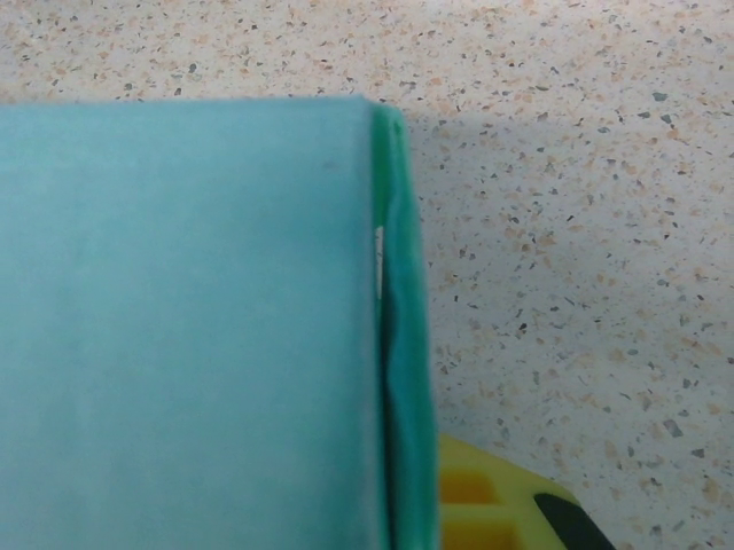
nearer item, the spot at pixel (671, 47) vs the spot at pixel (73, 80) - the spot at pixel (671, 47)
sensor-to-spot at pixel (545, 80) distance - 155mm
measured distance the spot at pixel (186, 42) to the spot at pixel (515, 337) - 170mm
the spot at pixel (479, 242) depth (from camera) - 139mm
